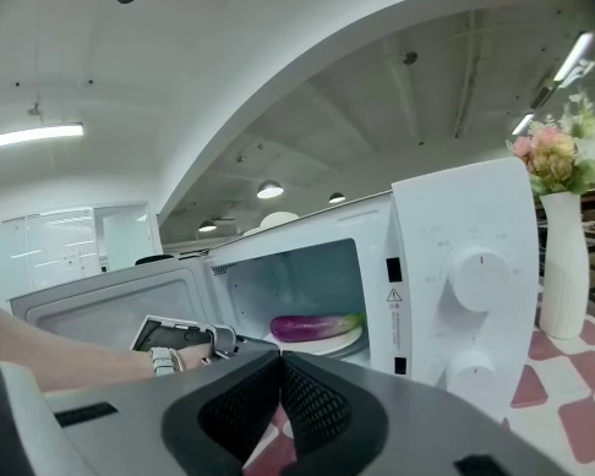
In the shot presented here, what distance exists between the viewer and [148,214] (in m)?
2.589

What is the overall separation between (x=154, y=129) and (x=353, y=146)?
12.879 ft

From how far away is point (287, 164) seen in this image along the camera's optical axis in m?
4.266

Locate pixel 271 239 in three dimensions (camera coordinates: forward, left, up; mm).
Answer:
(235, 34, -1)

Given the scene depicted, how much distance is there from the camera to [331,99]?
2694mm

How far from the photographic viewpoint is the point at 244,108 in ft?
4.163

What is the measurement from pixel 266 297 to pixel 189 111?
2466mm

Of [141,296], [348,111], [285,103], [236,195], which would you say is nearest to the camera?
[141,296]

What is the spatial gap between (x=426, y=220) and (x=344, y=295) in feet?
1.192

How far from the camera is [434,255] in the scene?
0.113 meters

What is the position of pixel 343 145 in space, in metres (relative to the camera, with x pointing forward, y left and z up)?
(3.971, -1.030, 2.094)

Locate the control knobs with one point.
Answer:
(482, 280)

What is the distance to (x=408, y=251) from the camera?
4.90 inches

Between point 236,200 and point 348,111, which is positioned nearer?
point 348,111

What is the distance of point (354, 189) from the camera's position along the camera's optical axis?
504.3cm

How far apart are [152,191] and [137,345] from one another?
352.7 cm

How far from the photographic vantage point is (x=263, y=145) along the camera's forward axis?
11.170ft

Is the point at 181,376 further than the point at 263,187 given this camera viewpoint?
No
